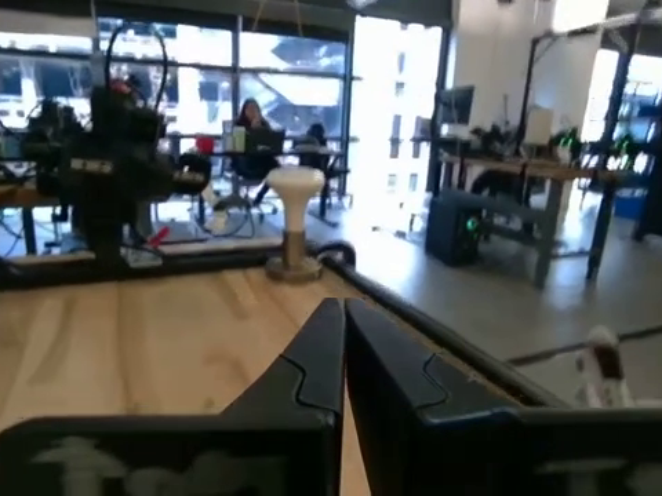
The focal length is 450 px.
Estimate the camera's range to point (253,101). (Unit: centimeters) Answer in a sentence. From the viewpoint of this photo, point (253,101) is 462.5 centimeters away.
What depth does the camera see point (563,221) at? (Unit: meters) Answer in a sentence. From where the picture was taken, point (563,221) is about 3.500 meters away.
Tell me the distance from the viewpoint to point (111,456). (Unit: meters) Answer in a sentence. From where the picture was taken, point (111,456) is about 0.033 meters away.
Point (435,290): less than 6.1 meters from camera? yes
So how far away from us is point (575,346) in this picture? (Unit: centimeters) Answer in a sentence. From the lens, point (575,346) is about 243.3 centimeters away.
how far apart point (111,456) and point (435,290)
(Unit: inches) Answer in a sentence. Measured in 3D, the distance from point (111,456) to point (435,290) is 126.4 inches.
